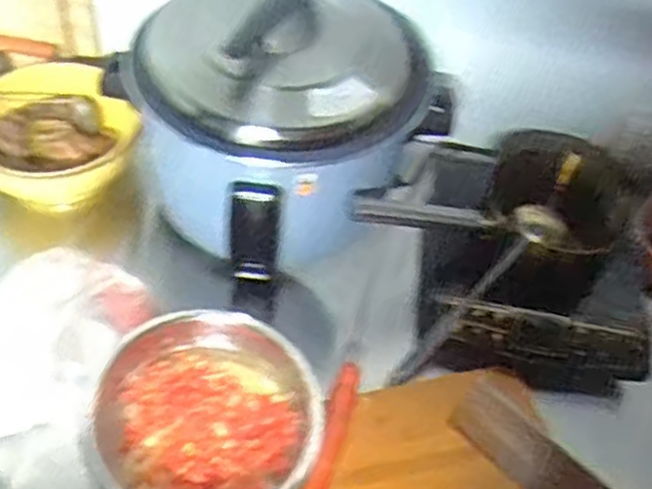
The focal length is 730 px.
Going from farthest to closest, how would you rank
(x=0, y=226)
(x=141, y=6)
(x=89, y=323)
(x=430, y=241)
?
1. (x=141, y=6)
2. (x=0, y=226)
3. (x=430, y=241)
4. (x=89, y=323)

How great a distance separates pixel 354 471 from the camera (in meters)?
0.777

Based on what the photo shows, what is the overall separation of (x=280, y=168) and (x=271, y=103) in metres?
0.070

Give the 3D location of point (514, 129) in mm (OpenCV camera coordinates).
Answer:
(254, -157, 1022)

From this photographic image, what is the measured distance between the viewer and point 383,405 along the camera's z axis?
831mm

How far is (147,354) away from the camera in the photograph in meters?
0.802

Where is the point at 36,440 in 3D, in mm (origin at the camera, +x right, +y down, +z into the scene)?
(-315, 214, 776)

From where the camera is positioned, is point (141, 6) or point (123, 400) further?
point (141, 6)

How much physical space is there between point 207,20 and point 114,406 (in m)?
0.417

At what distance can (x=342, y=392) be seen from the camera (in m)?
0.817

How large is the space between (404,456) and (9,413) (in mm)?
422

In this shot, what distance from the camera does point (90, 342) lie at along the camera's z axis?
752 mm

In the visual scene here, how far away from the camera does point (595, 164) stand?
2.989 feet

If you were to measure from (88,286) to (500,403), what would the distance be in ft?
1.385

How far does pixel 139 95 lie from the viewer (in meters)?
0.769

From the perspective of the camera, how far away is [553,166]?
3.195 feet

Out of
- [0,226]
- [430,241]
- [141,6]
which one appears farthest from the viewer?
[141,6]

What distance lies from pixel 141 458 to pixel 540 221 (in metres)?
0.501

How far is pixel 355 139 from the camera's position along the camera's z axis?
0.778 meters

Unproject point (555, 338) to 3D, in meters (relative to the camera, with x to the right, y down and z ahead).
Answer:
(0.258, 0.106, 0.871)

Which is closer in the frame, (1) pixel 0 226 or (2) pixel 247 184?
(2) pixel 247 184

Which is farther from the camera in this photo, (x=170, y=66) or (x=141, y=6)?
(x=141, y=6)

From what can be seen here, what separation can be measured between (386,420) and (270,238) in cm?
23.8
